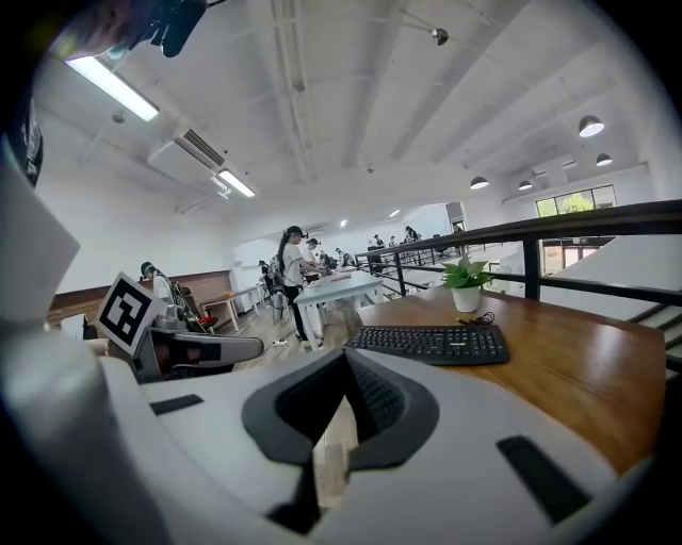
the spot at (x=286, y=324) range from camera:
3.20 m
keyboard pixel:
(x=431, y=343)
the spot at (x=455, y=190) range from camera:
4.58 m
